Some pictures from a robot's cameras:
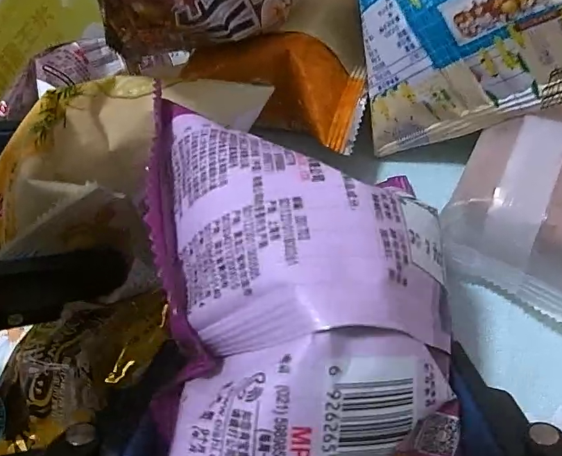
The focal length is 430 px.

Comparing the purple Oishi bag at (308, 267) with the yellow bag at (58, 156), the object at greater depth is the yellow bag.
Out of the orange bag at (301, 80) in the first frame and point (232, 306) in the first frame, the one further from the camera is the orange bag at (301, 80) in the first frame.
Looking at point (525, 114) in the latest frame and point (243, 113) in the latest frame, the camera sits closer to point (525, 114) in the latest frame.
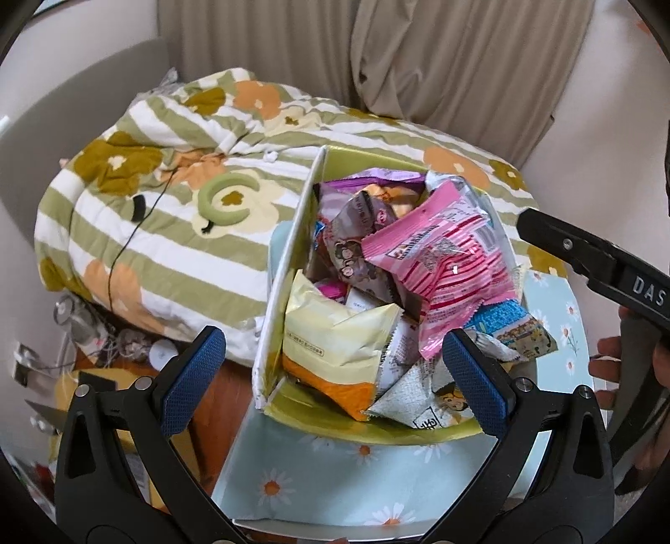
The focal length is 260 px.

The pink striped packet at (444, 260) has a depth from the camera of 6.8 inches.
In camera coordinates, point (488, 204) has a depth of 12.4 inches.
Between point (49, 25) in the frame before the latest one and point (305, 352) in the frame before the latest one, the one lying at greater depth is point (49, 25) in the frame before the latest one.
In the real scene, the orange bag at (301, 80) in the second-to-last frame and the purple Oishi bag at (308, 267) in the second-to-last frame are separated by 4.2 inches, point to point.
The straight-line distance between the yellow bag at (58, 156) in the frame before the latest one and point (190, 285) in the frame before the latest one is 2.5 inches.
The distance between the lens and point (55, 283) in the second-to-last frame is 4.2 inches.
